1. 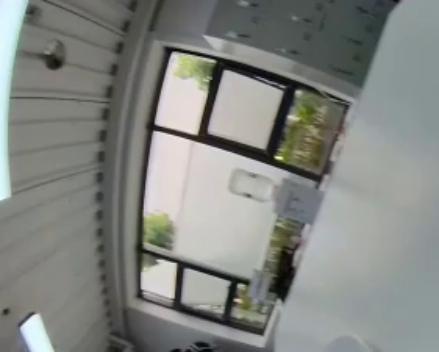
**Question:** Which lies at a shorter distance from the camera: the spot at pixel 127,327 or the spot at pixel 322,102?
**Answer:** the spot at pixel 322,102

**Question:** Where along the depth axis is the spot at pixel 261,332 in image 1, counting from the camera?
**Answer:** about 10.1 ft

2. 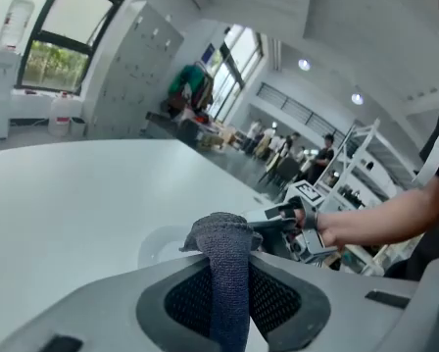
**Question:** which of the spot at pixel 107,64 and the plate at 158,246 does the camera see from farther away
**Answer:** the spot at pixel 107,64

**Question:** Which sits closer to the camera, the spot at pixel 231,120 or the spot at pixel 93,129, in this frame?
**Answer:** the spot at pixel 93,129

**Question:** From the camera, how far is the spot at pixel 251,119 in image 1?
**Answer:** about 9.7 ft

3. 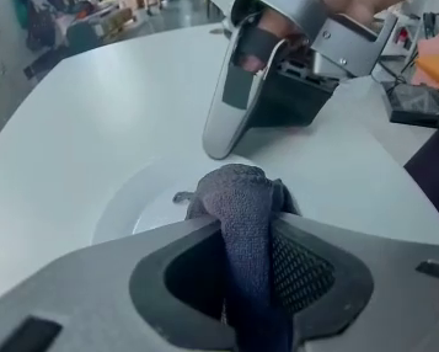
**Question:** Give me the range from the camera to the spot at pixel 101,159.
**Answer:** about 0.7 ft

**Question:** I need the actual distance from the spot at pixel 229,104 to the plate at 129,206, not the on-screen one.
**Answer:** about 0.4 ft

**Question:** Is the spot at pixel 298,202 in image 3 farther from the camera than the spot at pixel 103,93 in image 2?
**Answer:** no

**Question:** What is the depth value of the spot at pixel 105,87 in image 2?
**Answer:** about 4.8 ft

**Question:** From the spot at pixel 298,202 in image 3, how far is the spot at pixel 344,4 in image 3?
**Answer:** about 0.5 ft

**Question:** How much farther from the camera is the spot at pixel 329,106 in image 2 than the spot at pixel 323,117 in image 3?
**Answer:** 14.7 ft

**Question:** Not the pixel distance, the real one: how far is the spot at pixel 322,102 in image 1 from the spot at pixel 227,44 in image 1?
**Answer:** about 4.2 ft

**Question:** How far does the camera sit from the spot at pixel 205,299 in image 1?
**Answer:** about 10.9 ft

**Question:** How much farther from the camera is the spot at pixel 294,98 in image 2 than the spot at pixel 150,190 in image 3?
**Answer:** 16.1 ft

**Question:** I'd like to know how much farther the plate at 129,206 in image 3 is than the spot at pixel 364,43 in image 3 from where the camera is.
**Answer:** about 0.3 ft

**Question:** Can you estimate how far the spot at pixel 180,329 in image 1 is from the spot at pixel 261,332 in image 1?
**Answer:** about 4.1 ft

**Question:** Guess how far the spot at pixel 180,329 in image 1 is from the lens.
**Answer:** about 10.2 ft

